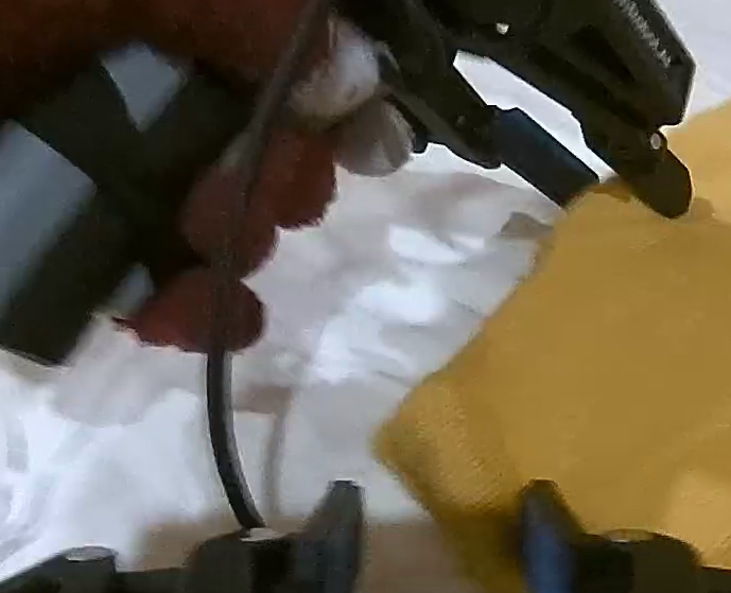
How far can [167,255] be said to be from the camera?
0.143 metres

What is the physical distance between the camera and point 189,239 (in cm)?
14.3

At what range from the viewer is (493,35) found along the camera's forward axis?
17.3 cm

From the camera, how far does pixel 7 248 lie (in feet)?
0.411

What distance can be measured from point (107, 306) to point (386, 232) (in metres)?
0.153

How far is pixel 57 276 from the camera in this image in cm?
13.0

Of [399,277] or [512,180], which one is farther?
[512,180]

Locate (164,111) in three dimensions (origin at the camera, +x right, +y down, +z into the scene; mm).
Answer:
(-36, -33, 135)

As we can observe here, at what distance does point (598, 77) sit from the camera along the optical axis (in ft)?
0.602

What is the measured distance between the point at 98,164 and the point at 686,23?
0.444 metres

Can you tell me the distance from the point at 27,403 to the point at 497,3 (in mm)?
173

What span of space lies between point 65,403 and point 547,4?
171 millimetres

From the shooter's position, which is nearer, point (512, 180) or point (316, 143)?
point (316, 143)

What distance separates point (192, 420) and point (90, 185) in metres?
0.097

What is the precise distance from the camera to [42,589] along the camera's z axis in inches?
3.21

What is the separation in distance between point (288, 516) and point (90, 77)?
0.108 metres

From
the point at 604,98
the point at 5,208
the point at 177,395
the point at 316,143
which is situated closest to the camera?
the point at 5,208

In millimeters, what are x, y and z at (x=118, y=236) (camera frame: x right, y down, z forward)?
(-44, -11, 135)

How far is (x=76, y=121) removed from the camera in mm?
129

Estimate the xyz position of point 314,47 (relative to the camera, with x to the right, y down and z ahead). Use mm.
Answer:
(-10, -47, 144)

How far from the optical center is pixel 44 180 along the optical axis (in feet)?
0.413

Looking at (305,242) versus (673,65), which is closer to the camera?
(673,65)

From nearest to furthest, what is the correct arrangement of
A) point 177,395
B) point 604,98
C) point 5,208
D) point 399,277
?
point 5,208 < point 604,98 < point 177,395 < point 399,277
